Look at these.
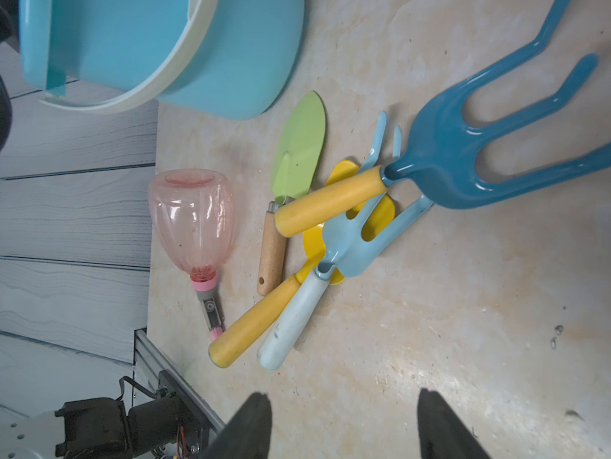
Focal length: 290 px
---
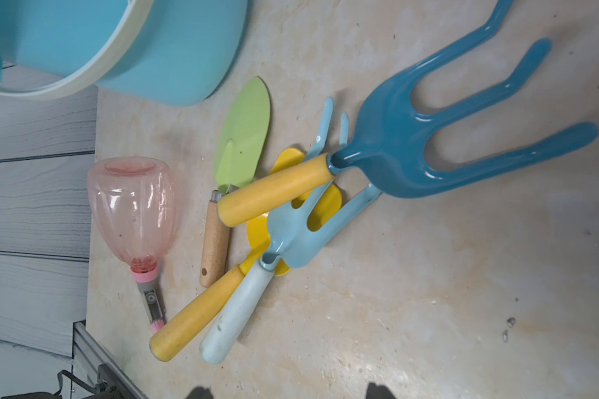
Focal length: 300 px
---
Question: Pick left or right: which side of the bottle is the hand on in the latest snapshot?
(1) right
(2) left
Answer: (1)

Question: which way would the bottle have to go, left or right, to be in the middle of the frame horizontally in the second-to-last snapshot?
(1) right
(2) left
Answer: (1)

